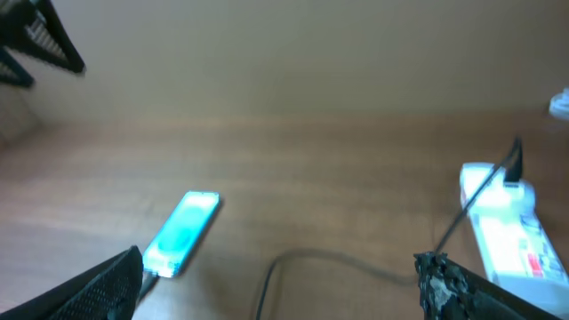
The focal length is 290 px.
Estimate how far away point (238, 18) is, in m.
0.590
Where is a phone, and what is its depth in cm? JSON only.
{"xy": [172, 248], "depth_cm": 40.9}
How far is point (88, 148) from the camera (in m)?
0.725
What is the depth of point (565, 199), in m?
0.382
